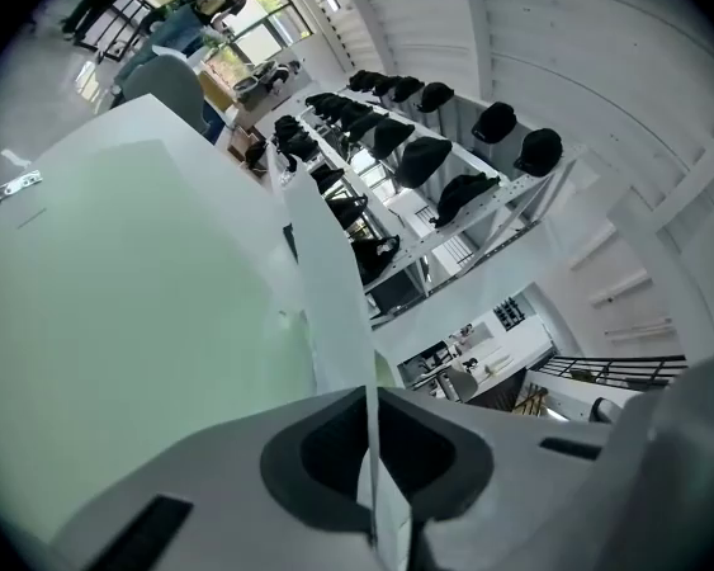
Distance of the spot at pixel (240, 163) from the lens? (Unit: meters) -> 2.205 m
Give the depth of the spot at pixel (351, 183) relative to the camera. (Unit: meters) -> 0.791 m
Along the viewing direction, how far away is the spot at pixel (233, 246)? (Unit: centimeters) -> 25.1 cm
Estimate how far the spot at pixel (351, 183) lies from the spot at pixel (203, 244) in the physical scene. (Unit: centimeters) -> 73.2 cm
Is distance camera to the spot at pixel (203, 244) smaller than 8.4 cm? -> nope
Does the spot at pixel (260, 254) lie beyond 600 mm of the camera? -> nope
